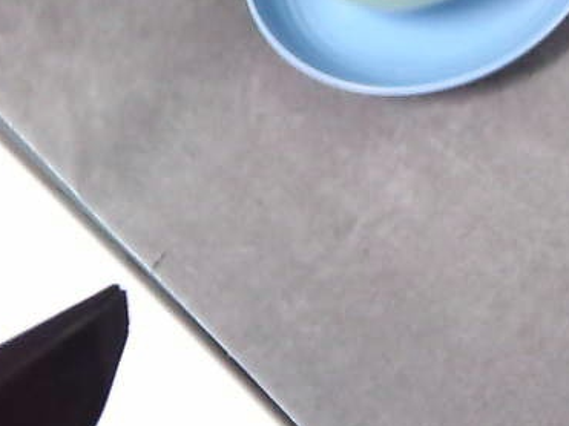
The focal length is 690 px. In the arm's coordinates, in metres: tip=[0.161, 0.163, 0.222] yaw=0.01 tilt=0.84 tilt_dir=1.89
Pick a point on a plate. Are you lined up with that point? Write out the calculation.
Plate: pixel (355, 48)
Where the gripper would land if lowered straight down: (528, 389)
Error right in the picture ≈ -0.079 m
Error up in the picture ≈ 0.175 m
Picture right, in the arm's axes = (cos(yaw), sin(yaw)) = (cos(0.01), sin(0.01)) = (1.000, 0.010)
Picture up, in the arm's axes = (-sin(yaw), cos(yaw)) = (-0.010, 1.000)
Move = error right × picture right + error up × picture up = -0.079 × (1.000, 0.010) + 0.175 × (-0.010, 1.000) = (-0.081, 0.174) m
New position = tip + move = (0.161, 0.163) + (-0.081, 0.174) = (0.080, 0.337) m
Distance to move = √((-0.081)² + 0.174²) = 0.192 m
Lined up (within 0.02 m)? 0.192 ≥ 0.02, so no
